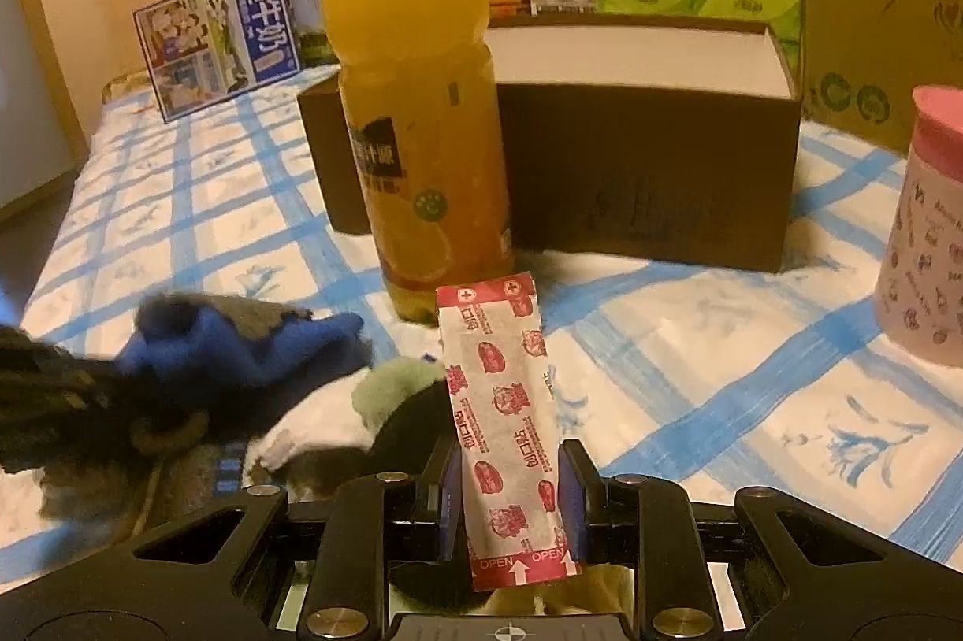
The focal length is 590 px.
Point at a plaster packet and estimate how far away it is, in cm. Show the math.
Position in the image: (503, 421)
Edge pixels: (458, 438), (559, 424)
Size in the image = √((559 − 458)² + (438 − 424)²) = 102 px
Physical size ≈ 2.4 cm
Distance from the camera = focal length × physical size / size in the image = 590 × 2.4 / 102 = 13.9 cm
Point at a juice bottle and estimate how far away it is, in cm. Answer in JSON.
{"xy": [425, 106], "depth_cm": 27.8}
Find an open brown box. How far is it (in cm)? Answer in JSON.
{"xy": [653, 146], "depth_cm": 32.8}
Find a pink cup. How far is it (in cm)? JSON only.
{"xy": [961, 232], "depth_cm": 23.0}
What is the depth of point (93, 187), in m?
0.69
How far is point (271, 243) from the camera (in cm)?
46.1
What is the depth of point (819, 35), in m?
0.50
